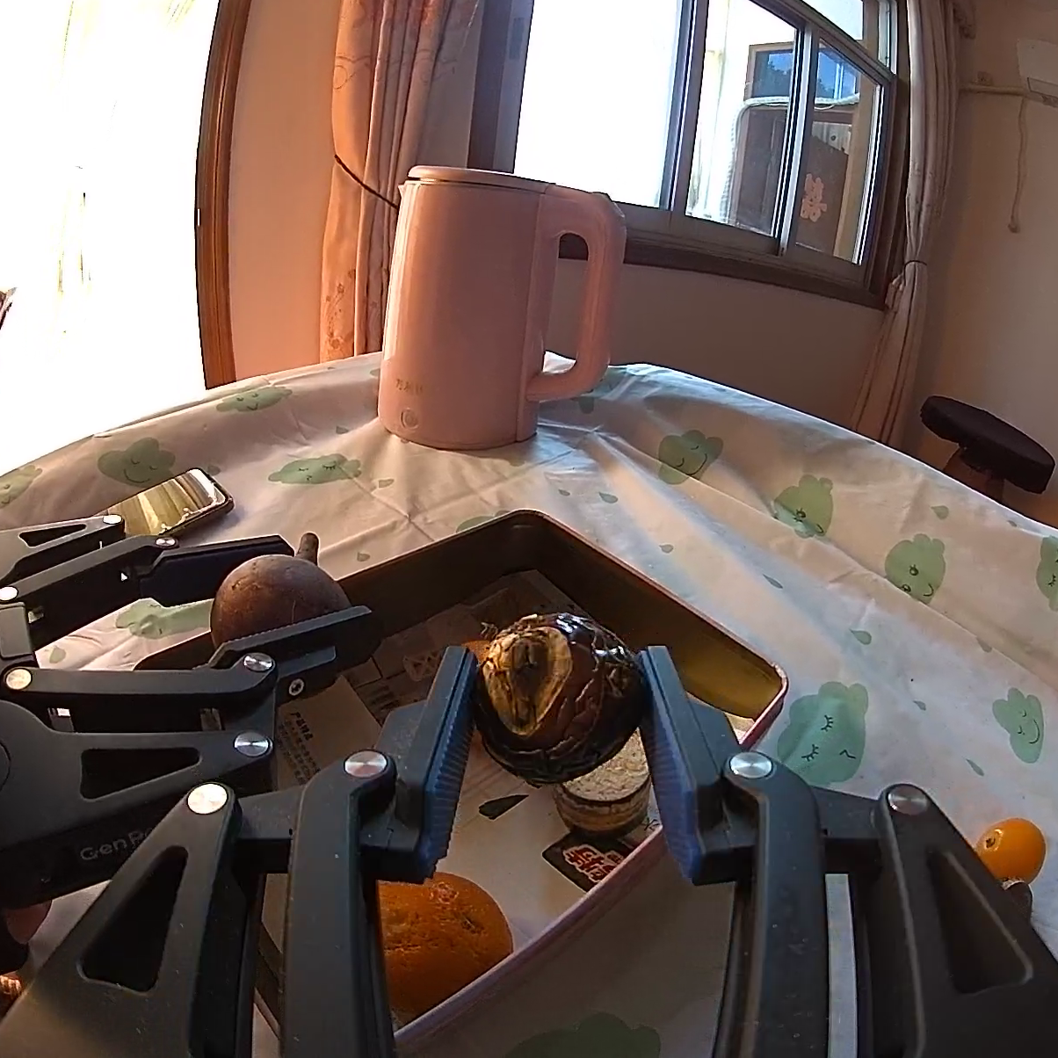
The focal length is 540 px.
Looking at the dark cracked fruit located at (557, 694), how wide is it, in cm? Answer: 3.6 cm
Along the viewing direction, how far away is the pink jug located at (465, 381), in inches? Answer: 15.4 in
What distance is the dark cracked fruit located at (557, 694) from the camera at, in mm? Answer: 98 mm
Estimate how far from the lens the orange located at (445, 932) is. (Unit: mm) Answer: 102 mm
